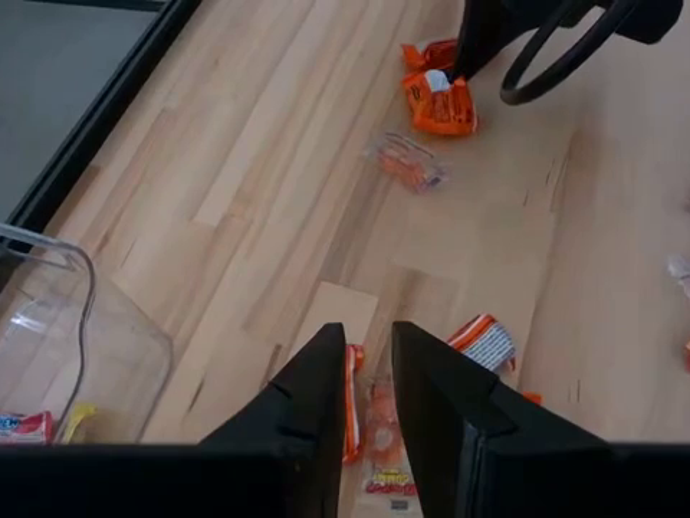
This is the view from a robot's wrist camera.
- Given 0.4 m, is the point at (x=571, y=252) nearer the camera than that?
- Yes.
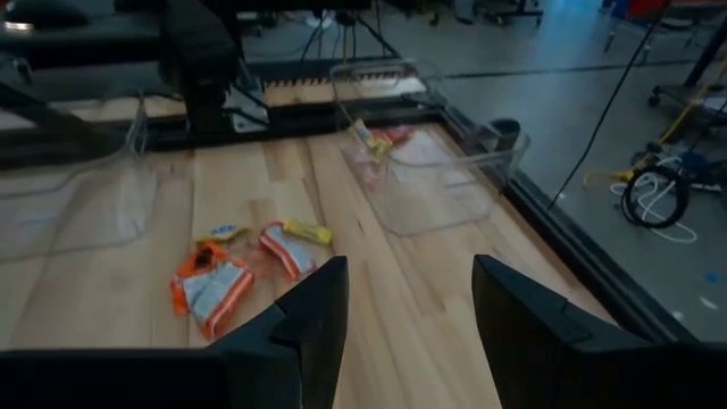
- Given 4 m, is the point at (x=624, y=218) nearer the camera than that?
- Yes.
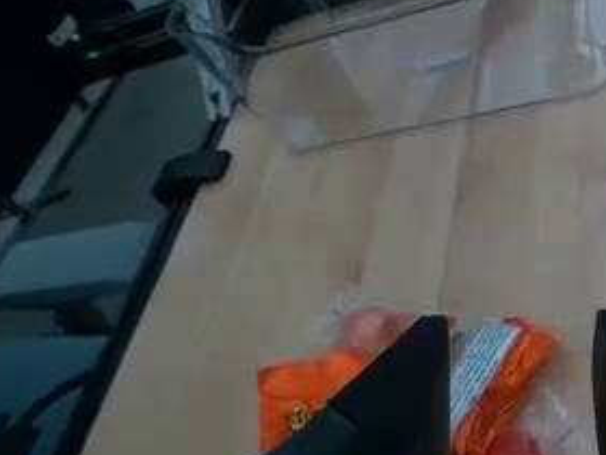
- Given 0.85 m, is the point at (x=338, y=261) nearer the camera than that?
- Yes.
